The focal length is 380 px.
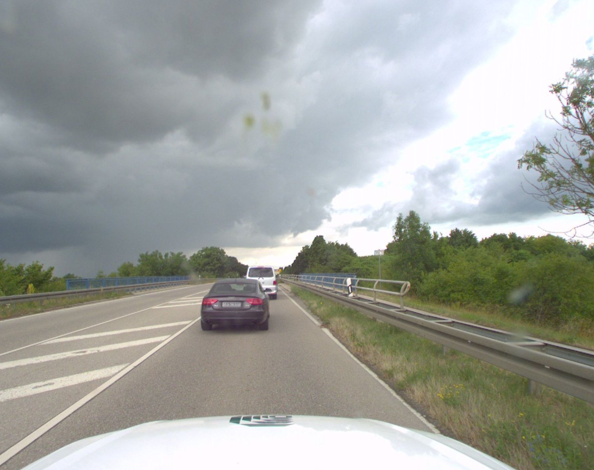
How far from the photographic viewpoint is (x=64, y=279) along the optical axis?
20.1m

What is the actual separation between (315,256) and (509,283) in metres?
49.1

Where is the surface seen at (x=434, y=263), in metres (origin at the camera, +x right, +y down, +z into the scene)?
(7.38, 1.64, 21.98)

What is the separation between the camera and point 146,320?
39.3ft

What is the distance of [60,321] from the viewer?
38.5 ft

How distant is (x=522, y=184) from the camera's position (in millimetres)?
9572

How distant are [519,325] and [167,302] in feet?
51.9

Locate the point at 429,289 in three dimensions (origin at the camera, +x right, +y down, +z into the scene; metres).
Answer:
(5.67, 2.42, 17.30)

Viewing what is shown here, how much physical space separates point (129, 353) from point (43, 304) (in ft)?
40.8

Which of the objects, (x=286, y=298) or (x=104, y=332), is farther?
(x=286, y=298)

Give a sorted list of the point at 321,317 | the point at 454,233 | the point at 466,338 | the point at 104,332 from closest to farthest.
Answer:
1. the point at 466,338
2. the point at 104,332
3. the point at 321,317
4. the point at 454,233

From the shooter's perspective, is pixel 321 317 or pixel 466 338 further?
pixel 321 317

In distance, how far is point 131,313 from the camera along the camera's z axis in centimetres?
1403

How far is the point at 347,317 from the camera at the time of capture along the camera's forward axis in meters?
10.8

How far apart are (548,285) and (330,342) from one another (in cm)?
721

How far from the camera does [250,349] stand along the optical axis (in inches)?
293

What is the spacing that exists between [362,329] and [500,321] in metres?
4.19

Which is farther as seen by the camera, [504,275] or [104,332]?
[504,275]

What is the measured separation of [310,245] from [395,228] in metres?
42.9

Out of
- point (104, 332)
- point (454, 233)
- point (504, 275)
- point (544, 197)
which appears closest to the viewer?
point (104, 332)

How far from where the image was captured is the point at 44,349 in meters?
7.14

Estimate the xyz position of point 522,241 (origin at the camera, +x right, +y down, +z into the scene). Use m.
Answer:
(44.91, 1.66, 83.30)

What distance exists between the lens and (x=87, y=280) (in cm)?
2270
